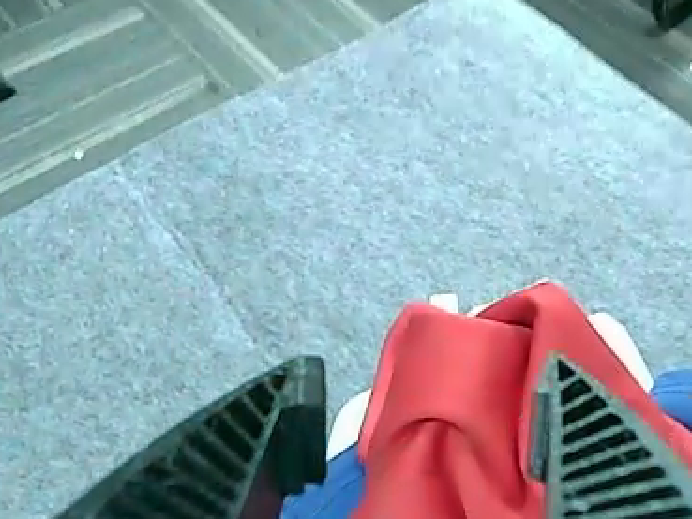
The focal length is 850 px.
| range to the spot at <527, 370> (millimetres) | 277 |
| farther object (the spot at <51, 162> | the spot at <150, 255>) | spot at <51, 162> |
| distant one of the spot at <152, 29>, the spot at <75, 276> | spot at <152, 29> |
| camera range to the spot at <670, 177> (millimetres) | 472 |
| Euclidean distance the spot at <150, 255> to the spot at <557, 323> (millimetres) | 230 |
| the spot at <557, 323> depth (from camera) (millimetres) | 273 |
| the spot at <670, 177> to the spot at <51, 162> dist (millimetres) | 1020 |
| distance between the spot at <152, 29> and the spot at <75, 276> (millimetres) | 1111 |
